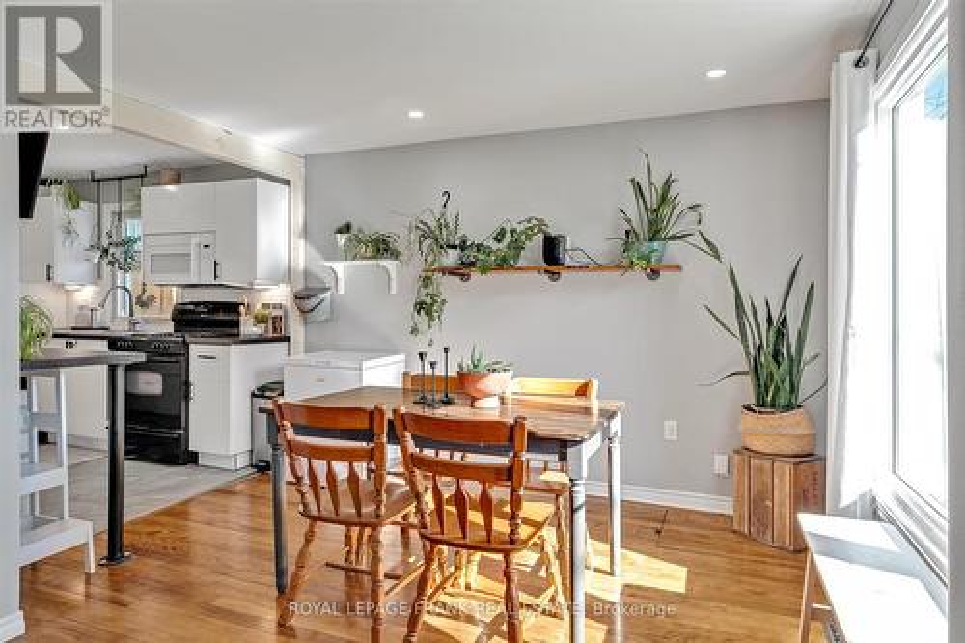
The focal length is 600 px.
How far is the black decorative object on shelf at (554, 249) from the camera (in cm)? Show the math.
Edge pixels: (554, 233), (554, 266)
Physical size ≈ 20.7 cm
Apparent size = 266 - 233 = 33 px
Depth = focal length * physical size / apparent size = 600 * 20.7 / 33 = 376.4 cm
